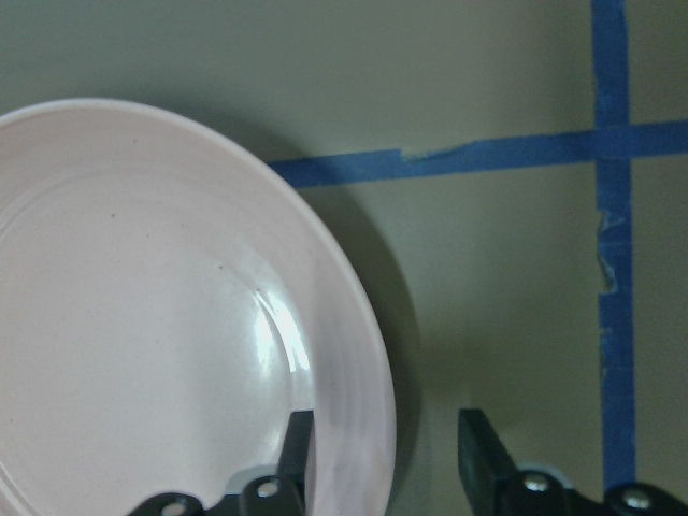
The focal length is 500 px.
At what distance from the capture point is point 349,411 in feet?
0.545

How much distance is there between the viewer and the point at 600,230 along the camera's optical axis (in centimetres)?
15.3

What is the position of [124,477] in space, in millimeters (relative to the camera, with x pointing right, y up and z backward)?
(-88, -86, -193)

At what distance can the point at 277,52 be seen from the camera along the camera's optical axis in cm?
16.5

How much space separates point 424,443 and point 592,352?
63 millimetres

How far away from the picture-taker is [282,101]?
167mm

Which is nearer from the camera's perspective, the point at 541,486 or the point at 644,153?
the point at 541,486

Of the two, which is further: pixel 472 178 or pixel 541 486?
pixel 472 178

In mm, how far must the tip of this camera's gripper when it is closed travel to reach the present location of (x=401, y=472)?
23

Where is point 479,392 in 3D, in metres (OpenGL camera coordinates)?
(0.044, -0.045, -0.166)

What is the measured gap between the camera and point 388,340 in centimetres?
17.0

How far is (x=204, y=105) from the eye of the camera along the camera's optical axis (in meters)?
0.172

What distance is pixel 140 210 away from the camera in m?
0.177

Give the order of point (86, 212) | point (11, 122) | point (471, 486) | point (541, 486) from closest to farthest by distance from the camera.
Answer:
point (541, 486)
point (471, 486)
point (11, 122)
point (86, 212)

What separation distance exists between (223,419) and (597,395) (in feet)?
0.422

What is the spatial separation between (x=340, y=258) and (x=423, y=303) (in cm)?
3.3

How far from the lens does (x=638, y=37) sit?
0.145 m

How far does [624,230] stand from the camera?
0.152 metres

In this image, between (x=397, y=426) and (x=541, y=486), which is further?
(x=397, y=426)

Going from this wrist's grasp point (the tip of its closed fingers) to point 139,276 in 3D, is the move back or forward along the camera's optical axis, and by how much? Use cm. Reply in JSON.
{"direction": "forward", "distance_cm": 2.1}

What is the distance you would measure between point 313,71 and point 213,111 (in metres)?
0.038

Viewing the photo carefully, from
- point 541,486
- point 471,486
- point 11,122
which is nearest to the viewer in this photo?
point 541,486

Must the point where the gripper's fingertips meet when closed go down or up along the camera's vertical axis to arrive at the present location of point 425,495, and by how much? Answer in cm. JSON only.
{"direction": "down", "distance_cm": 2.5}

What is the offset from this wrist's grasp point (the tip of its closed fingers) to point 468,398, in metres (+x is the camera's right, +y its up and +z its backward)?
(0.028, 0.011, -0.007)

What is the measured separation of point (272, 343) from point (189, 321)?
1.27 inches

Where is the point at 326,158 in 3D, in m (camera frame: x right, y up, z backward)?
(-0.008, 0.033, -0.166)

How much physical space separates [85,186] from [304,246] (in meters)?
0.086
